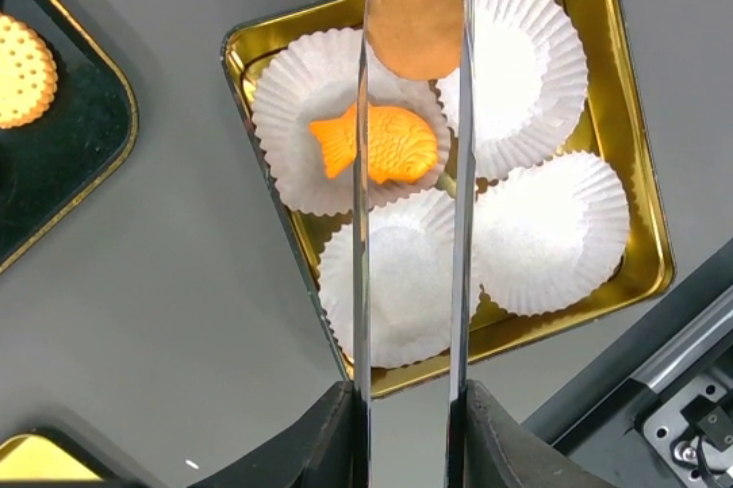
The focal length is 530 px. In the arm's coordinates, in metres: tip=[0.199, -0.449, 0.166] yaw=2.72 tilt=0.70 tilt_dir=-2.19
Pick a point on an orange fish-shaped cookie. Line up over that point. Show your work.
Orange fish-shaped cookie: at (402, 141)
Where the gripper would land: (371, 316)
Offset right in the image ~ 0.016 m
Offset up in the image ~ 0.085 m
Image right, in the arm's axes = (cos(yaw), sin(yaw)) = (cos(2.72), sin(2.72)) = (-0.912, 0.409)
Image up, in the arm's axes = (-sin(yaw), cos(yaw)) = (-0.409, -0.912)
Move = offset right * image right + offset up * image up = 0.016 * (-0.912, 0.409) + 0.085 * (-0.409, -0.912) = (-0.049, -0.071) m
Target = tip + move = (0.199, -0.449) + (-0.049, -0.071) = (0.150, -0.520) m
Distance to move = sqrt((-0.049)**2 + (-0.071)**2) = 0.086 m
Already lined up (within 0.02 m)? 0.086 >= 0.02, so no
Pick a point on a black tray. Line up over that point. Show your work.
Black tray: at (53, 160)
Where the gripper would land: (371, 316)
Offset right in the image ~ -0.152 m
Offset up in the image ~ 0.079 m
Image right, in the arm's axes = (cos(yaw), sin(yaw)) = (cos(2.72), sin(2.72)) = (-0.912, 0.409)
Image up, in the arm's axes = (-sin(yaw), cos(yaw)) = (-0.409, -0.912)
Move = offset right * image right + offset up * image up = -0.152 * (-0.912, 0.409) + 0.079 * (-0.409, -0.912) = (0.106, -0.134) m
Target = tip + move = (0.199, -0.449) + (0.106, -0.134) = (0.305, -0.583) m
Distance to move = sqrt(0.106**2 + (-0.134)**2) = 0.171 m
Already lined up (within 0.02 m)? 0.171 >= 0.02, so no
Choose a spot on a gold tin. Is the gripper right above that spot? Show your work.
Gold tin: at (611, 133)
Where the gripper would land: (371, 316)
Offset right in the image ~ 0.122 m
Offset up in the image ~ 0.091 m
Image right, in the arm's axes = (cos(yaw), sin(yaw)) = (cos(2.72), sin(2.72)) = (-0.912, 0.409)
Image up, in the arm's axes = (-sin(yaw), cos(yaw)) = (-0.409, -0.912)
Move = offset right * image right + offset up * image up = 0.122 * (-0.912, 0.409) + 0.091 * (-0.409, -0.912) = (-0.148, -0.033) m
Target = tip + move = (0.199, -0.449) + (-0.148, -0.033) = (0.051, -0.482) m
Distance to move = sqrt((-0.148)**2 + (-0.033)**2) = 0.152 m
Lined up (within 0.02 m)? 0.152 >= 0.02, so no
